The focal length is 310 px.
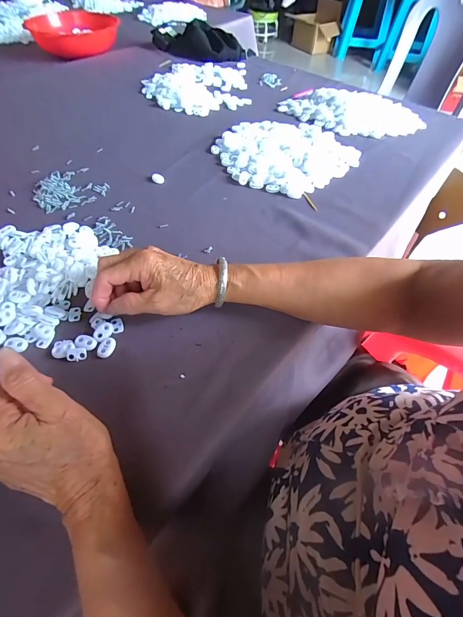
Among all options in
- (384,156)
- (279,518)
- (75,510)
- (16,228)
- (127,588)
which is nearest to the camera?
(127,588)

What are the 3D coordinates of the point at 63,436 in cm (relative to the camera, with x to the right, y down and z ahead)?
(-11.3, 8.7, 21.2)

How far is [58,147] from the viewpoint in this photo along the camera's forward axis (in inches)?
22.03

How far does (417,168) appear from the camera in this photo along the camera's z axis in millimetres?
575

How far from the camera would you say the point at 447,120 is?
26.83 inches

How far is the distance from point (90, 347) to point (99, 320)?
0.03m

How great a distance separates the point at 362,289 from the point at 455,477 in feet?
0.61

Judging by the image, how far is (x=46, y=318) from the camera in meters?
0.33

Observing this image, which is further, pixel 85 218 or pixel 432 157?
pixel 432 157

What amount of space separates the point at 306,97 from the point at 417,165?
30.3 centimetres

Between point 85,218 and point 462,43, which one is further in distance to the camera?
point 462,43

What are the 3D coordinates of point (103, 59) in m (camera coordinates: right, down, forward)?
(-0.337, -0.658, 0.826)

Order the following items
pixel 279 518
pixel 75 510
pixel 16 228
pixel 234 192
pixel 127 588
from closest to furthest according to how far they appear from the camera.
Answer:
pixel 127 588, pixel 75 510, pixel 279 518, pixel 16 228, pixel 234 192

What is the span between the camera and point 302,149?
56.5cm

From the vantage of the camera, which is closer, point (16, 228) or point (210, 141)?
point (16, 228)

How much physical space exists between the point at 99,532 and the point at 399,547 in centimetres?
17.7

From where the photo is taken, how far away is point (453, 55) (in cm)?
120.8

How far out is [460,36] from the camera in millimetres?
1173

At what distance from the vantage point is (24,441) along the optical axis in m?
0.20

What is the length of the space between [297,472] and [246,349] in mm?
125

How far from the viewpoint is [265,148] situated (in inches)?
21.97

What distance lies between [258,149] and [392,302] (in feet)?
1.25

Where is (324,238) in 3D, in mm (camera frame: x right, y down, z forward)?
(134, -100, 451)
